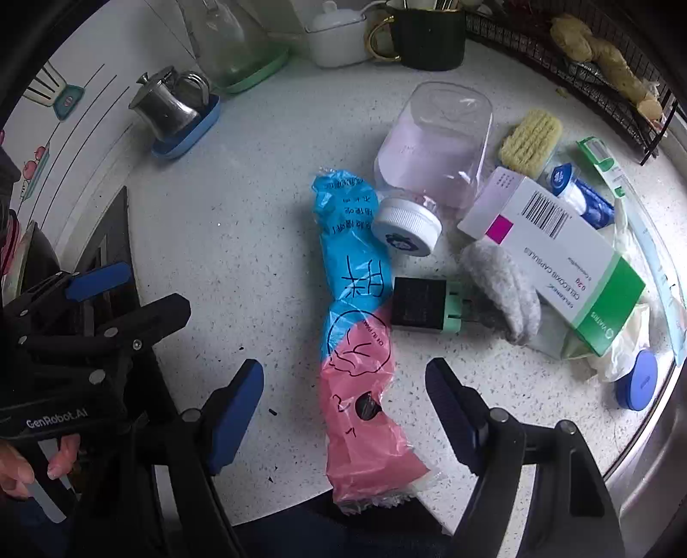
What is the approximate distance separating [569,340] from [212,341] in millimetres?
259

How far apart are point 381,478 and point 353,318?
8.5 cm

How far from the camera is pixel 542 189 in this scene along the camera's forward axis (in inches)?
4.57

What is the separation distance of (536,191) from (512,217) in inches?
1.01

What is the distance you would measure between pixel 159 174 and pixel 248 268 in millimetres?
275

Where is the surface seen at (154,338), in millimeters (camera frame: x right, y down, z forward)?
(-90, 21, 97)

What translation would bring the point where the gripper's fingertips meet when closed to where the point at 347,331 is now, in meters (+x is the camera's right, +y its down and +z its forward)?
(-0.001, -0.016, 0.010)

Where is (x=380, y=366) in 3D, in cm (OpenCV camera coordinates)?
(1.8, 4.1, 14.0)

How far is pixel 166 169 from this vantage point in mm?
286

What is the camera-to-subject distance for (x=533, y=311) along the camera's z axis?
108 millimetres

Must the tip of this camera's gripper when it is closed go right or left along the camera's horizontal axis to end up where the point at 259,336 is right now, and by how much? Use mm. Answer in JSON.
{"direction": "left", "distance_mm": 65}

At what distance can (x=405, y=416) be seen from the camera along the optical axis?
14.4 centimetres

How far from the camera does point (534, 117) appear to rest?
0.454 ft

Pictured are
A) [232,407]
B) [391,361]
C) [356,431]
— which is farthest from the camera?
[391,361]

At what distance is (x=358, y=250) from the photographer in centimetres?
14.9

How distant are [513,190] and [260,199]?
19.9 cm

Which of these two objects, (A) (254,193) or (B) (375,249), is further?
(A) (254,193)

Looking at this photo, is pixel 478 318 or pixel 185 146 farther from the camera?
pixel 185 146

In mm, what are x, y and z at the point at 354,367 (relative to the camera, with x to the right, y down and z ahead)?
(4, 39, 134)

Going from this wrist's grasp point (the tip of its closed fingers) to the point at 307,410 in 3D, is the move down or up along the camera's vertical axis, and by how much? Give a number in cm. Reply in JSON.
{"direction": "down", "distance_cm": 4.1}

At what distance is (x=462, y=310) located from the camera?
12.5 cm

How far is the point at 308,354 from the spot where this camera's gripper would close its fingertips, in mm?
48

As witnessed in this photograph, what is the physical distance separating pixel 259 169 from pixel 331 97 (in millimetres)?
117

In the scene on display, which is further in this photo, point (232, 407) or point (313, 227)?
point (313, 227)

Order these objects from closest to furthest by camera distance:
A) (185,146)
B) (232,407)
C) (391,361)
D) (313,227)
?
(232,407) → (391,361) → (313,227) → (185,146)

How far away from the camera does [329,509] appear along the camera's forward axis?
138 mm

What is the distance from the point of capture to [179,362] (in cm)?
19.7
